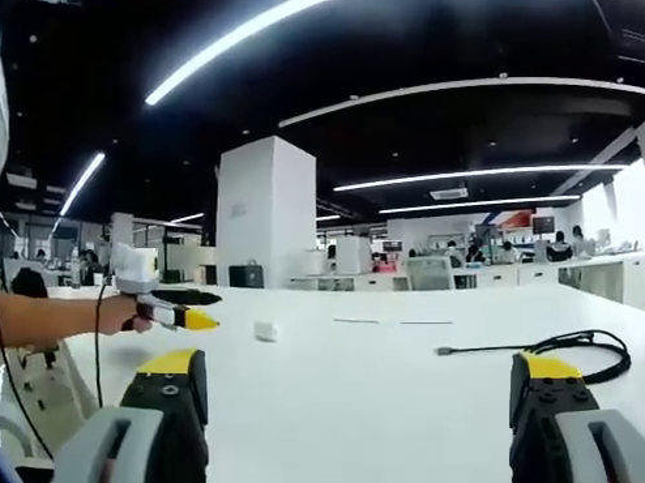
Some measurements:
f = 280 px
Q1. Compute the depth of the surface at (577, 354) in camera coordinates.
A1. around 0.224 m

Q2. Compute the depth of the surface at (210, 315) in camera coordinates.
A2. around 0.768 m

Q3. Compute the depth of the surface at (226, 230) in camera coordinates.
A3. around 3.694 m

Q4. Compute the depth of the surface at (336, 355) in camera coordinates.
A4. around 0.412 m

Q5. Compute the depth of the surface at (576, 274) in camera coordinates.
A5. around 2.054 m

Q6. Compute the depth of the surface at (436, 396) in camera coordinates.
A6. around 0.239 m

